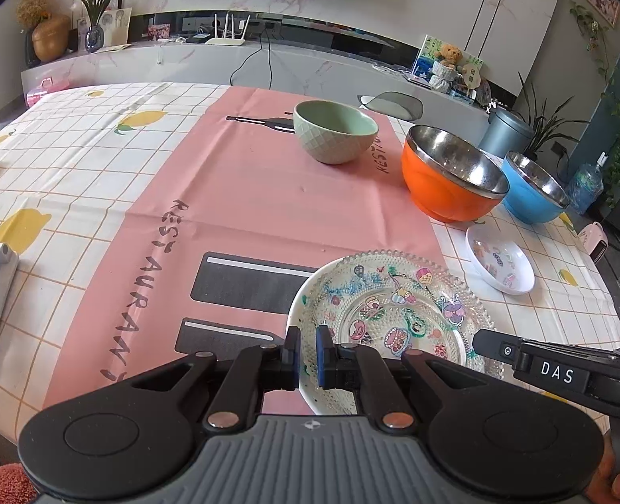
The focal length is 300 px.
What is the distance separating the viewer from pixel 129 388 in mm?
62

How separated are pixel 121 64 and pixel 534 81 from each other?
2455mm

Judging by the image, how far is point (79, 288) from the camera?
0.166 m

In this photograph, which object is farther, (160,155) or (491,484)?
(160,155)

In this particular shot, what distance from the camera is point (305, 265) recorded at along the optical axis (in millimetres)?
222

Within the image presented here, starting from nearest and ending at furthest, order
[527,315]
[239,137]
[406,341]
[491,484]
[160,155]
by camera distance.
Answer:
[491,484] → [406,341] → [527,315] → [160,155] → [239,137]

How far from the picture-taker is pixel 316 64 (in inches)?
48.15

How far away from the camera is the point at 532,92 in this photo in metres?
1.290

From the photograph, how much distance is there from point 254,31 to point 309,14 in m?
0.302

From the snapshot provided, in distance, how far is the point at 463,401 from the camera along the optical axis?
59 mm

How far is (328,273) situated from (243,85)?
4.735ft

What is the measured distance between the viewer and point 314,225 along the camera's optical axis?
0.253m

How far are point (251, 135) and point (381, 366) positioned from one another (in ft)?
1.061

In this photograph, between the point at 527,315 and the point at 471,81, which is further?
the point at 471,81

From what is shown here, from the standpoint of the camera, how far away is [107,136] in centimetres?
29.8

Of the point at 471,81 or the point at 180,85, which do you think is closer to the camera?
the point at 180,85

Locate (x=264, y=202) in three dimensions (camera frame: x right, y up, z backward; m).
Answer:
(-0.040, 0.044, -0.261)

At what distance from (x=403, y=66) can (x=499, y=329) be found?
1693 millimetres

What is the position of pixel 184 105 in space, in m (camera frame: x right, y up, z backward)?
(-0.185, 0.217, -0.374)

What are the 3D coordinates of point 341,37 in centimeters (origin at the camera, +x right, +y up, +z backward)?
(16.9, 118.1, -131.8)

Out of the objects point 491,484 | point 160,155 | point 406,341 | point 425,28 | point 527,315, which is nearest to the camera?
point 491,484

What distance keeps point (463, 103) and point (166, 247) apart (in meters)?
1.636

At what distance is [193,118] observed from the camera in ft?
1.150
